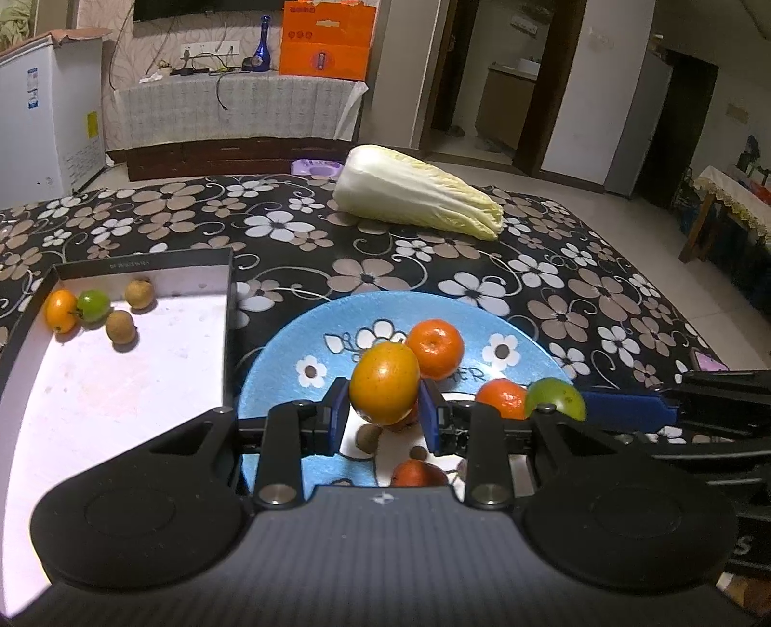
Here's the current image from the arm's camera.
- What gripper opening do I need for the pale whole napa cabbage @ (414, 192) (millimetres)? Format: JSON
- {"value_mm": 74}
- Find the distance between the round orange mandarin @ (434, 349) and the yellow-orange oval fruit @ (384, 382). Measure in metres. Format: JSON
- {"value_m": 0.085}
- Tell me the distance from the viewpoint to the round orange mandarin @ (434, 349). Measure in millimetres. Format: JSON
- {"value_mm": 223}
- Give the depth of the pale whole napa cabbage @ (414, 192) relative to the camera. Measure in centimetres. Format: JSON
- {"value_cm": 38.4}
